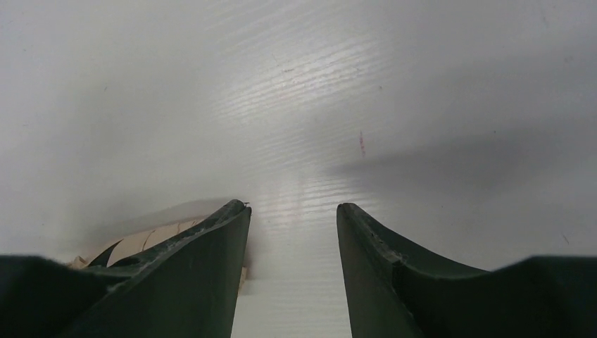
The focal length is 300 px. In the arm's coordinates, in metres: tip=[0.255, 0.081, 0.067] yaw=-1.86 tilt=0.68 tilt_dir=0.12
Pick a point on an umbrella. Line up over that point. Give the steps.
Umbrella: at (141, 240)
Going straight down, the gripper lands at: (320, 172)
Offset right in the picture ≈ -0.148 m
Offset up in the picture ≈ -0.069 m
Picture right, in the arm's axes = (cos(yaw), sin(yaw)) = (cos(-1.86), sin(-1.86)) = (-0.285, -0.958)
Picture up, in the arm's axes = (-sin(yaw), cos(yaw)) = (0.958, -0.285)
Move = offset right · picture right + offset up · picture up = -0.148 · (-0.285, -0.958) + (-0.069) · (0.958, -0.285) = (-0.024, 0.161) m
Goal = tip + move = (0.255, 0.081) + (-0.024, 0.161) = (0.231, 0.242) m
Length of the move = √((-0.024)² + 0.161²) = 0.163 m
Lined up before the move (within 0.02 m)? 0.163 ≥ 0.02, so no
